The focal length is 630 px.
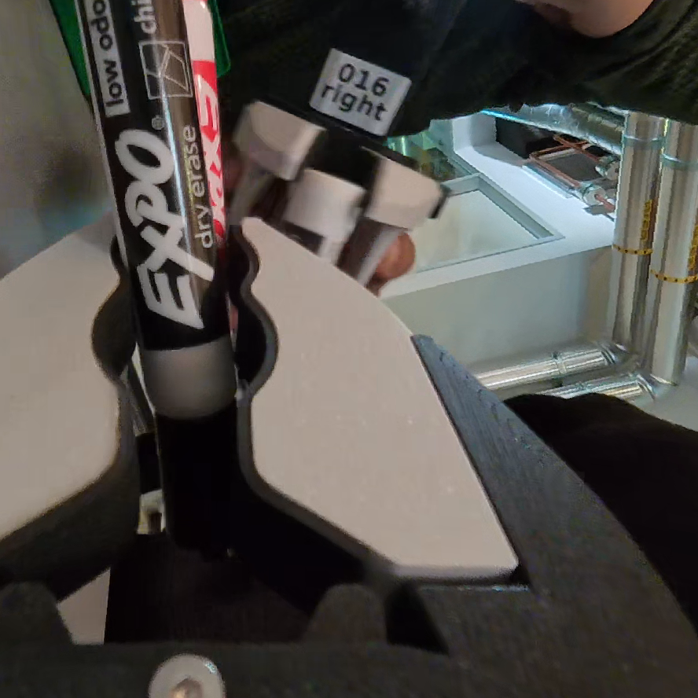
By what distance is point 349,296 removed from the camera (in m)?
0.10

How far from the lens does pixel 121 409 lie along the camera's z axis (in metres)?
0.08

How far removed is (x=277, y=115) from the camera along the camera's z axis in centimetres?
19.2

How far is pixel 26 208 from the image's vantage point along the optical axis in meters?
0.23

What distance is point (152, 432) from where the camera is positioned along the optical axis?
1.140ft

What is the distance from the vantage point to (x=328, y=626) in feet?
0.21

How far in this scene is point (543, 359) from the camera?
11.651ft

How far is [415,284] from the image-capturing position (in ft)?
11.06
